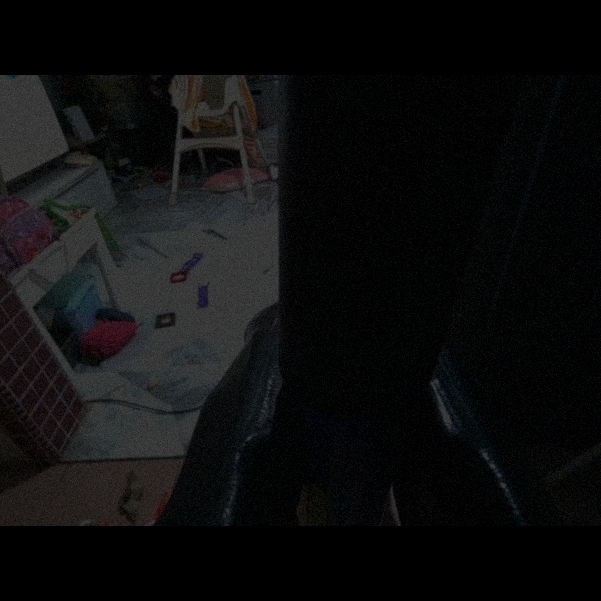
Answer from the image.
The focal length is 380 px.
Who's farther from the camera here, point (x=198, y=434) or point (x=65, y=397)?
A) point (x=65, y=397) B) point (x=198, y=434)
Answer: A
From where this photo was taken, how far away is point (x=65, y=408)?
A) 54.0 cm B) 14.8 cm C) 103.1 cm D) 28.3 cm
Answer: C
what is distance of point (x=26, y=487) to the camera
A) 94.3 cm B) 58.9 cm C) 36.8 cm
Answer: A
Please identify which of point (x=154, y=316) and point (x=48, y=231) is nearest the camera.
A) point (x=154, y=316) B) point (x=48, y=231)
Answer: B
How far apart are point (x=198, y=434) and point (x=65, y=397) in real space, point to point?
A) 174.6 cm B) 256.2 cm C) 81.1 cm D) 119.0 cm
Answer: D
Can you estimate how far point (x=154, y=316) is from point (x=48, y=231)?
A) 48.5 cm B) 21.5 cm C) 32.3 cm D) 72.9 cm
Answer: A
